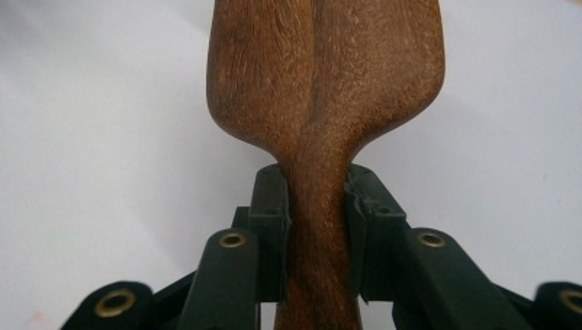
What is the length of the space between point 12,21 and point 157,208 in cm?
23.0

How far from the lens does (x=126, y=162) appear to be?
0.198 m

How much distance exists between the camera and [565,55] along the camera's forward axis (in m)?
0.269

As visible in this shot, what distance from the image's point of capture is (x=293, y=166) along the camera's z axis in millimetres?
91

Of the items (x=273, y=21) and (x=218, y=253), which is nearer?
(x=218, y=253)

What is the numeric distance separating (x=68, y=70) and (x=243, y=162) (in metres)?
0.161

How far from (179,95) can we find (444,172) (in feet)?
0.623

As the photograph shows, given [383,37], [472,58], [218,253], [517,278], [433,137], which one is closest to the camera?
[218,253]

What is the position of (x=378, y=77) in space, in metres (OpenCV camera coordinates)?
(0.025, -0.025, 0.090)

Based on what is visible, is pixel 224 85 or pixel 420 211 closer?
pixel 224 85

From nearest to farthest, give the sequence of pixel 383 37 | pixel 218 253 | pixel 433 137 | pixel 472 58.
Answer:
pixel 218 253 < pixel 383 37 < pixel 433 137 < pixel 472 58

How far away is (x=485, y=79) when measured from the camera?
24.9cm

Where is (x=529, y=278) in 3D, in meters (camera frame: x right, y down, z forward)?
(0.127, 0.061, 0.169)

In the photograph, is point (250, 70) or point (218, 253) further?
point (250, 70)

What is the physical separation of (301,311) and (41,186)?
0.621ft

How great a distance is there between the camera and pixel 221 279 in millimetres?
57

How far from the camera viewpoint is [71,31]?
26.0 cm

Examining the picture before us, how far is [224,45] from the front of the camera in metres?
0.096

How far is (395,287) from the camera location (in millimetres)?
74

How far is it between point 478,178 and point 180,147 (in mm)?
192

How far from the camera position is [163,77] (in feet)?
0.777

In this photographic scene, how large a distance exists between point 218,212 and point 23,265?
0.106 metres

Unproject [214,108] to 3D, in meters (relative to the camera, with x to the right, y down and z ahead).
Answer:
(-0.024, -0.018, 0.099)
